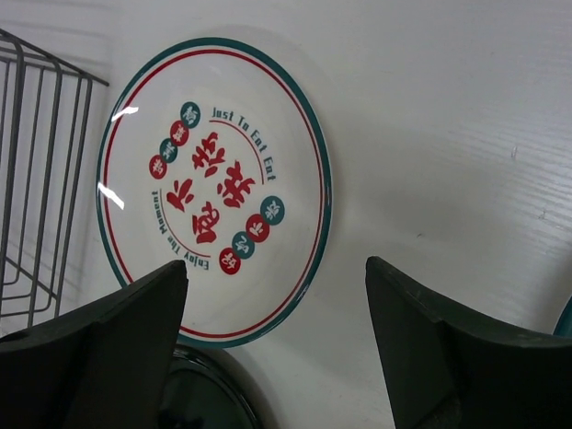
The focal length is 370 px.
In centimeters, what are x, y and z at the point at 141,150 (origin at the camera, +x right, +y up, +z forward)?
(-11.5, 5.1, 28.9)

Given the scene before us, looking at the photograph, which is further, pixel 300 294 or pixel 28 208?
pixel 28 208

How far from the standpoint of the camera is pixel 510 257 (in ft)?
0.55

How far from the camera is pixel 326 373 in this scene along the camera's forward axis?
0.718 ft

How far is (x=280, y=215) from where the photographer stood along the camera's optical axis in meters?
0.23

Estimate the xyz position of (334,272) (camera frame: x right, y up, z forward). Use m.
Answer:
(0.028, -0.034, 0.213)

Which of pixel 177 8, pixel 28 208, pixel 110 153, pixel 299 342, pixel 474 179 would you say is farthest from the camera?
pixel 28 208

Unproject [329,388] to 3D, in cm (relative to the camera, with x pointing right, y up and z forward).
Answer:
(2.7, -10.5, 21.8)

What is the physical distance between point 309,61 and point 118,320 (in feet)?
0.59

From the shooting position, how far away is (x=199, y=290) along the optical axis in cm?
26.5

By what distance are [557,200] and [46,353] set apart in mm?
192

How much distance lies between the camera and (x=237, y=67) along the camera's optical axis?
9.42 inches

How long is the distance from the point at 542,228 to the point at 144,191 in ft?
0.86

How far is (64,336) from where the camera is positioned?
0.07m

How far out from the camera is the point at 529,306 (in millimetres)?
166

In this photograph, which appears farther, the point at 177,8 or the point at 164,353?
the point at 177,8

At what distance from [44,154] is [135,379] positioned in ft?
1.13

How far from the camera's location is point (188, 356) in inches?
10.19

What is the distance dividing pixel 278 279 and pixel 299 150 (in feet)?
0.27

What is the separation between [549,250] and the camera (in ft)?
0.53

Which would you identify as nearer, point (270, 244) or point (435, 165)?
point (435, 165)

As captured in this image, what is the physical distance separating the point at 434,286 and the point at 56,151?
1.160ft

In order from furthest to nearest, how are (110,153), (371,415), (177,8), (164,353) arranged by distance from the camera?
(110,153)
(177,8)
(371,415)
(164,353)
